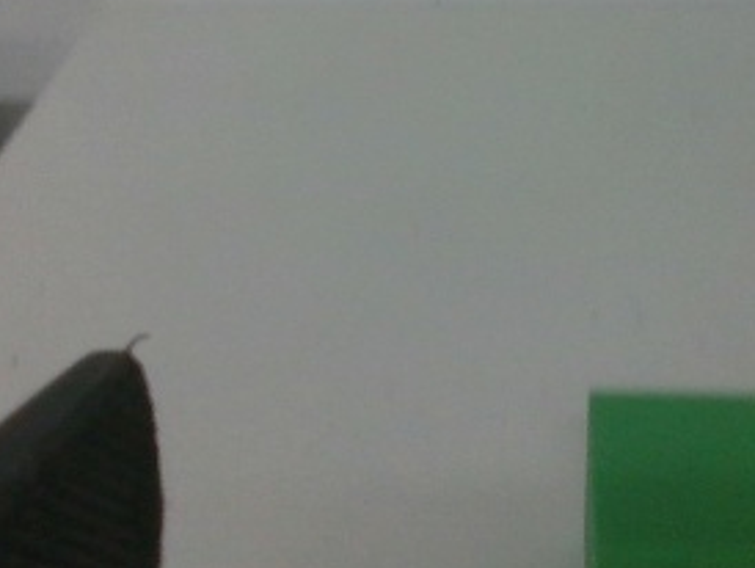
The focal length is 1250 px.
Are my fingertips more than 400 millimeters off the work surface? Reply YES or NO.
NO
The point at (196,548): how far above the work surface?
0 millimeters
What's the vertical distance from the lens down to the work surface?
264 millimeters
